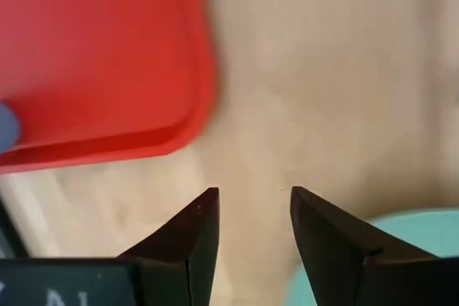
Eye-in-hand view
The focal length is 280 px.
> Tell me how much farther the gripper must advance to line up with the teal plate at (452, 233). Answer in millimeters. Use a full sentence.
The teal plate at (452, 233) lies ahead of the gripper tips, along the gripper axis, by 68 millimeters.
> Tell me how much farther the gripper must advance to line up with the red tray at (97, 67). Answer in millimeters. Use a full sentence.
The red tray at (97, 67) lies ahead of the gripper tips, along the gripper axis, by 166 millimeters.
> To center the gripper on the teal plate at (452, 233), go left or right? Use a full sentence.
Relative to my fingers, the teal plate at (452, 233) is on my right.
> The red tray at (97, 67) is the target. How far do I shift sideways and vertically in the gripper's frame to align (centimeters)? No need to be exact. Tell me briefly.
It's 13 centimeters left and 5 centimeters up.
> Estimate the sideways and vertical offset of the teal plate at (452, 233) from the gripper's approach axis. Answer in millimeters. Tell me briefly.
It's 149 millimeters right and 63 millimeters down.
